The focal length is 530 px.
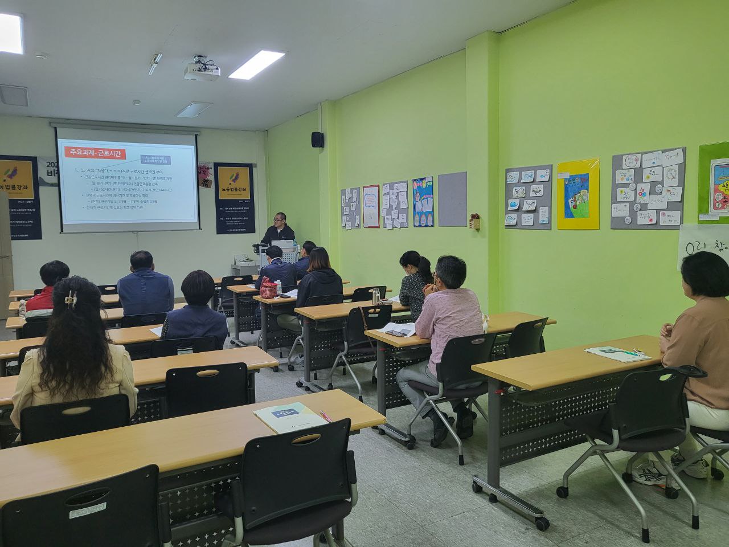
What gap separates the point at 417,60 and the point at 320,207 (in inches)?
119

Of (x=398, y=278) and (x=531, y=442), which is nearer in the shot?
(x=531, y=442)

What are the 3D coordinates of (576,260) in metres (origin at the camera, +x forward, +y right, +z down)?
(4.35, 1.75, -0.11)

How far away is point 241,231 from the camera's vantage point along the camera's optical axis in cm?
1021

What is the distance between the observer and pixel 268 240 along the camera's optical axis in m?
8.92

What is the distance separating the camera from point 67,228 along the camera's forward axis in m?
8.57

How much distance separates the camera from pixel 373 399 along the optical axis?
435cm

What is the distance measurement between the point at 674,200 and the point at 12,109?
8.72m

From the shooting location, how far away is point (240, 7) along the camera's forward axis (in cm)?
428

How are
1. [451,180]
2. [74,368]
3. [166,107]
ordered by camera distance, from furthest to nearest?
1. [166,107]
2. [451,180]
3. [74,368]

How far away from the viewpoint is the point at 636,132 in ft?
12.6

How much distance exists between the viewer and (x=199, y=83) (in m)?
6.58

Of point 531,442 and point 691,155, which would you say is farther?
point 691,155

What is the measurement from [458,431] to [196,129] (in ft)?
26.2

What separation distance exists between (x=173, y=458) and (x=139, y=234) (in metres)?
8.35

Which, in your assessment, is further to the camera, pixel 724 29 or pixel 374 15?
pixel 374 15

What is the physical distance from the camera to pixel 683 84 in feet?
11.6

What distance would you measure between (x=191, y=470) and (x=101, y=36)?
460cm

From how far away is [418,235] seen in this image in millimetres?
6184

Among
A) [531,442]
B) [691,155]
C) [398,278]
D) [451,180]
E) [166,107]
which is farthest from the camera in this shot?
[166,107]

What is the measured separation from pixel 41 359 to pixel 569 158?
3.98 m

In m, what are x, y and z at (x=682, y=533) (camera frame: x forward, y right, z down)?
(2.44, 1.47, 1.21)

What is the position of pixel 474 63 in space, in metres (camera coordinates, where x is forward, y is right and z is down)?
(5.09, 1.07, -2.03)
